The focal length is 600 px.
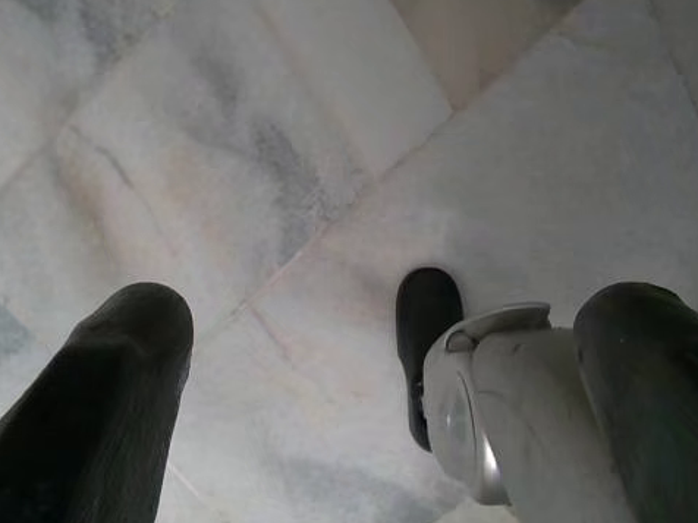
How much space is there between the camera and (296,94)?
0.616 metres

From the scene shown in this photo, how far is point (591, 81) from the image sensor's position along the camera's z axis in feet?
1.977

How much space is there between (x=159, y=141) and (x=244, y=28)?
0.481ft

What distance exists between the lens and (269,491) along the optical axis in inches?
25.00

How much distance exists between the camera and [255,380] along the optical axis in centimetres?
63.1

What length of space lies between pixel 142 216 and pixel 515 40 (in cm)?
42.8

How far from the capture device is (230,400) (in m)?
0.633

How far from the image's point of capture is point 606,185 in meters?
0.605

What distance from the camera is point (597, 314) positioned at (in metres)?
0.099

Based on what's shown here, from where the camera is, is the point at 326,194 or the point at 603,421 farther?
the point at 326,194

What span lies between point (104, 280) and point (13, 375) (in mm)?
151

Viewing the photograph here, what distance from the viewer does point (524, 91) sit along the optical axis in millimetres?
605

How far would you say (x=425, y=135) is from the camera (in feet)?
2.005

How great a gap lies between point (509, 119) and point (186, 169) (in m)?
0.336

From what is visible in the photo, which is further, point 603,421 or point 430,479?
point 430,479

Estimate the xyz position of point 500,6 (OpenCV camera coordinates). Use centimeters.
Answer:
(15.5, -26.1, 61.6)

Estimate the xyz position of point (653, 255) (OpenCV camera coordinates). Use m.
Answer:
(0.310, -0.006, 0.605)

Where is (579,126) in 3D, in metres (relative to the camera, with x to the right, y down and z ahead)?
(0.233, -0.136, 0.604)

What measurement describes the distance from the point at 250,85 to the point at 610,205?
0.389 meters

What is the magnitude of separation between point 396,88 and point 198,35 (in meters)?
0.212
